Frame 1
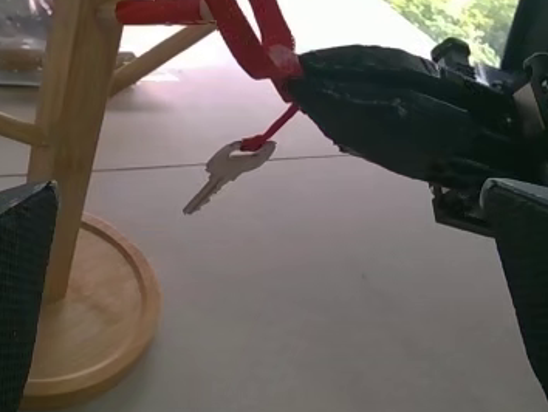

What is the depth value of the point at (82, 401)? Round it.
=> The camera is 28 centimeters from the point at (82, 401).
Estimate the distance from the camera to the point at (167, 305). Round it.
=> That's 34 centimeters.
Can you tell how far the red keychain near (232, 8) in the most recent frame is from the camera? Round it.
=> Roughly 16 centimeters from the viewpoint.
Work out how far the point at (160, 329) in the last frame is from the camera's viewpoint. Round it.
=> Its depth is about 32 centimeters.
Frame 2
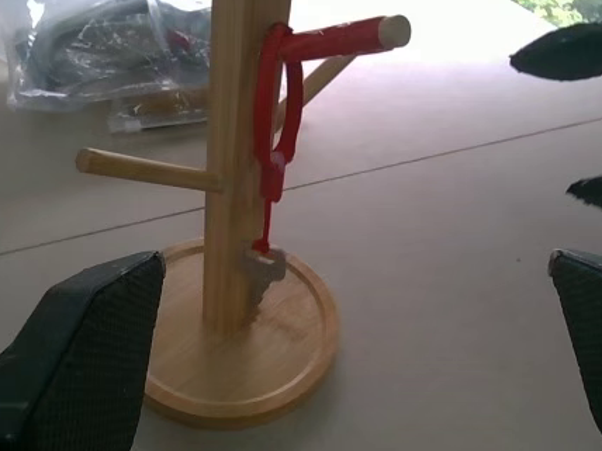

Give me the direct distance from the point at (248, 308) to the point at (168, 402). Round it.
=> I get 7 centimeters.
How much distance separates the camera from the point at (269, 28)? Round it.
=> 19 centimeters.
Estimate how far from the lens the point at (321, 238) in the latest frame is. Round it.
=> About 38 centimeters.
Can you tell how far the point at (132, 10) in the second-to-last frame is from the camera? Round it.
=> It's 19 centimeters away.
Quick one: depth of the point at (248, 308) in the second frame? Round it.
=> Looks like 30 centimeters.
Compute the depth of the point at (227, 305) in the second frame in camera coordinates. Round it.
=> Looks like 29 centimeters.
